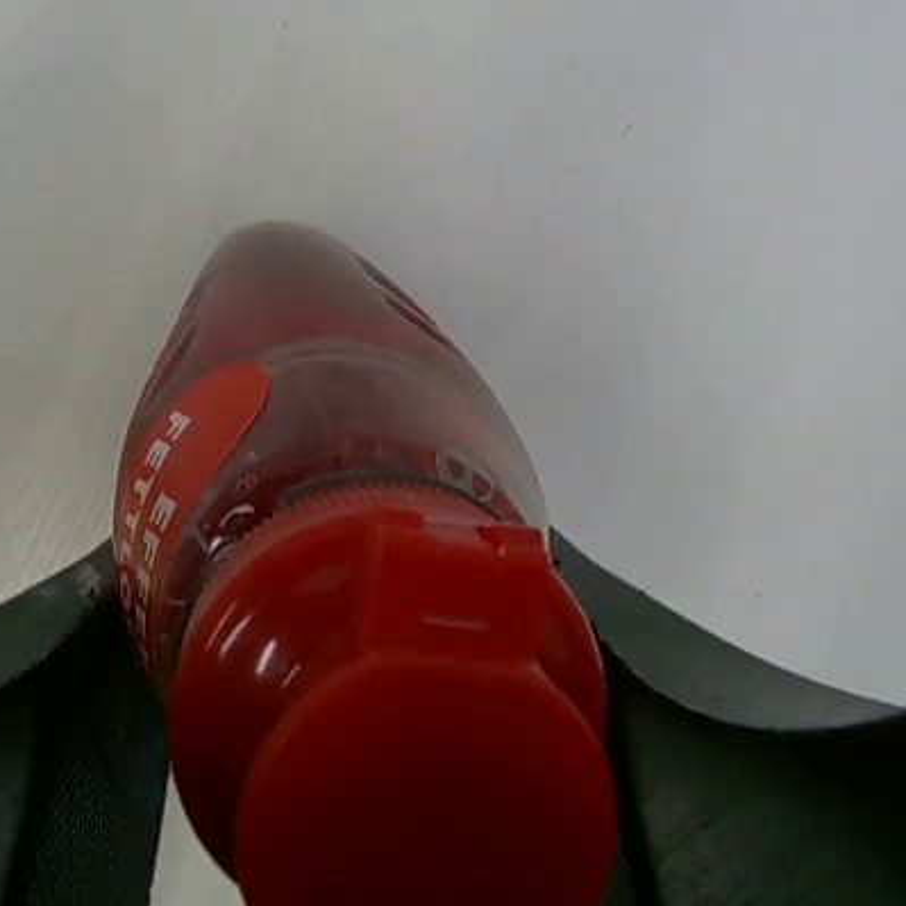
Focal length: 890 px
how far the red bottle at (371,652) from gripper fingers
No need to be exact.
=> The fingertips are 0.08 m from the red bottle at (371,652).
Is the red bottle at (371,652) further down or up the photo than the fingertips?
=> In the photo, the red bottle at (371,652) appears further down.
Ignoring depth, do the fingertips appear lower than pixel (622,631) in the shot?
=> No.
